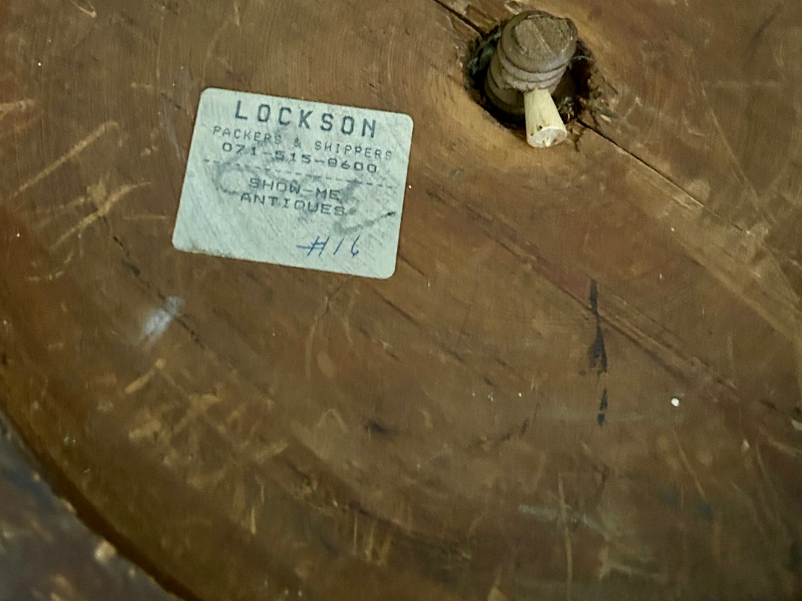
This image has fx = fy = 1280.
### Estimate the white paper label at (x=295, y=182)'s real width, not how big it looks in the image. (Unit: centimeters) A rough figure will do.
5

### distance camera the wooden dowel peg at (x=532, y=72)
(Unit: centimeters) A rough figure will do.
29

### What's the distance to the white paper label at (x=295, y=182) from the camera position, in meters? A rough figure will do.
0.30

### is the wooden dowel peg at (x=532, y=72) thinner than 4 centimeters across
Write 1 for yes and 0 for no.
1

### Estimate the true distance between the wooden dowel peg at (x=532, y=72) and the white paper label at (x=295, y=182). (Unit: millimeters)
61

